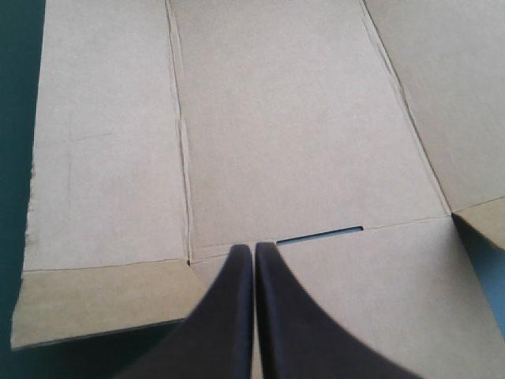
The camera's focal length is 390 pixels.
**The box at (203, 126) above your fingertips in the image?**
yes

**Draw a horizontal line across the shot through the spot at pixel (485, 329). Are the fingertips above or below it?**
above

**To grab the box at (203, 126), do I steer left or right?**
left

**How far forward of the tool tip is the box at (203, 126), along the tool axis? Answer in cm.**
18.4

